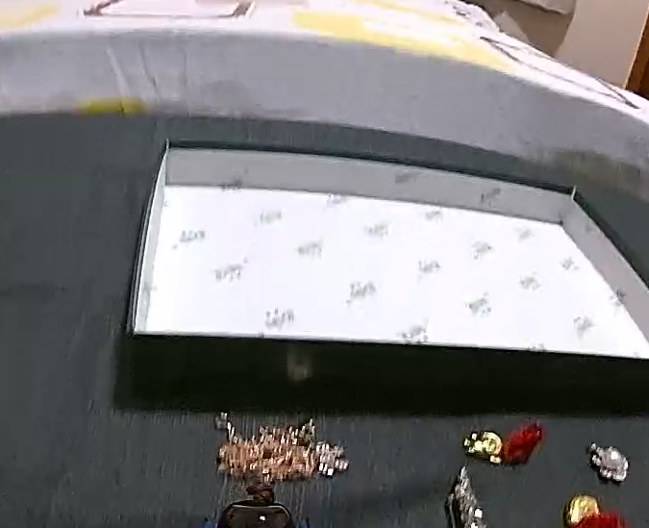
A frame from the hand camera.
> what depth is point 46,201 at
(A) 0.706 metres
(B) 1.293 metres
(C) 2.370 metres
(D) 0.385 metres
D
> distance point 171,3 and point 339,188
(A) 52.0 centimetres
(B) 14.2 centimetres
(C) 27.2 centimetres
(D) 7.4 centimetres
A
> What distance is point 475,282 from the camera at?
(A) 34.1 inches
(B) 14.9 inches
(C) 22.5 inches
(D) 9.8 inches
B
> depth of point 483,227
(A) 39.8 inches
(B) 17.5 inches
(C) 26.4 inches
B
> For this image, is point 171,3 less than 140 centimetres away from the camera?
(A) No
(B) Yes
B
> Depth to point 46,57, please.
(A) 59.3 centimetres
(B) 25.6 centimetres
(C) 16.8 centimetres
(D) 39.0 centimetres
A
